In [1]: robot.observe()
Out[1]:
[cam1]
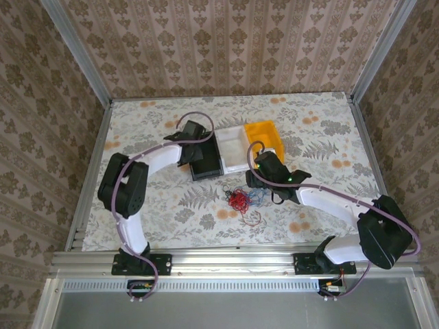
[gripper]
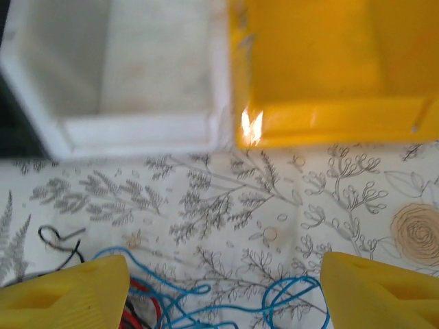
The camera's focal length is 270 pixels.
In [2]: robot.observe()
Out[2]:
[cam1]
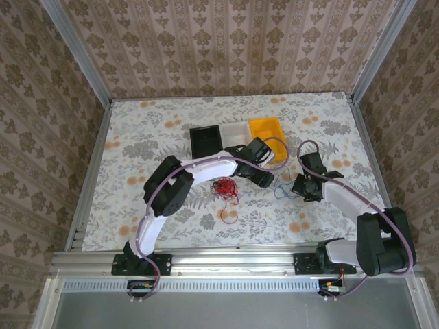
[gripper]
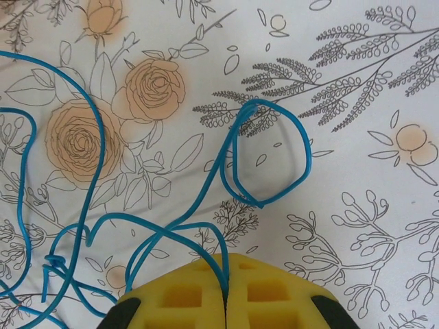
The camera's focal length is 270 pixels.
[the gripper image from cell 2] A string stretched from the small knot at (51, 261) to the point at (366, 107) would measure 15.5 cm.
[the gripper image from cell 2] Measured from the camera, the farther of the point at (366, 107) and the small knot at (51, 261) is the small knot at (51, 261).
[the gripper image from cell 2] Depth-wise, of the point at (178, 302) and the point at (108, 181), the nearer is the point at (178, 302).
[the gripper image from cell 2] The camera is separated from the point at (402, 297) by 10.8 cm.
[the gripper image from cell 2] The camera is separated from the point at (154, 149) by 11.6 cm.
